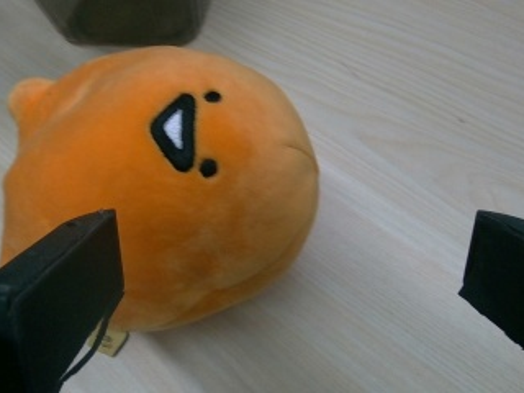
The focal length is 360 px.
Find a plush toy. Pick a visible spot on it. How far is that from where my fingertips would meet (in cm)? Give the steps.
Where the fingertips would meet: at (289, 217), depth ≈ 11.2 cm
Plush toy: at (164, 136), depth ≈ 12.0 cm
Forward = object depth − fingertip depth = 12.0 − 11.2 = 0.8 cm
Right of the fingertips ≈ -4.2 cm
Down from the fingertips ≈ -2.7 cm
Total distance = √(forward² + right² + down²) = √(0.8² + (-4.2)² + (-2.7)²) = 5.1 cm
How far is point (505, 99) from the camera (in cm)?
26.4
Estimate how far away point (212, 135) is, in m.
0.122
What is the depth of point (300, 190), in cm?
13.6
